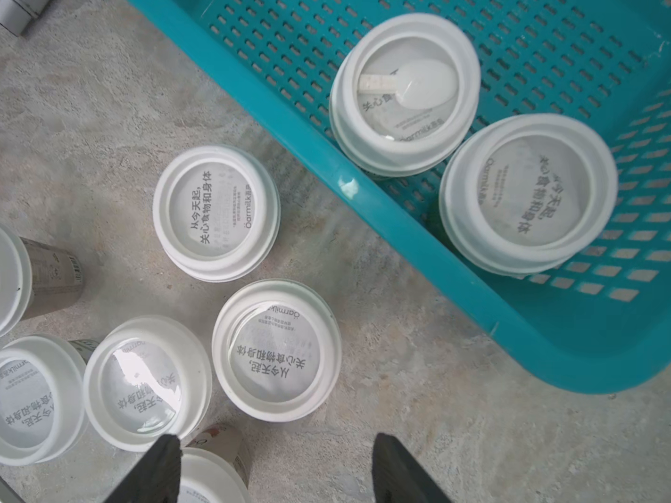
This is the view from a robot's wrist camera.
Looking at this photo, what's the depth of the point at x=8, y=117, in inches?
9.5 inches
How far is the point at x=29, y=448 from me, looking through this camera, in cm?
15.2 centimetres
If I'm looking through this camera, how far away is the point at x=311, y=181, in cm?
25.0 centimetres
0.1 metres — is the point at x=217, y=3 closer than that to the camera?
no
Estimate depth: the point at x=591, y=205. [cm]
17.6 centimetres
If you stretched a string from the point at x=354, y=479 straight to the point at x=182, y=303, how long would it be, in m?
0.182 metres
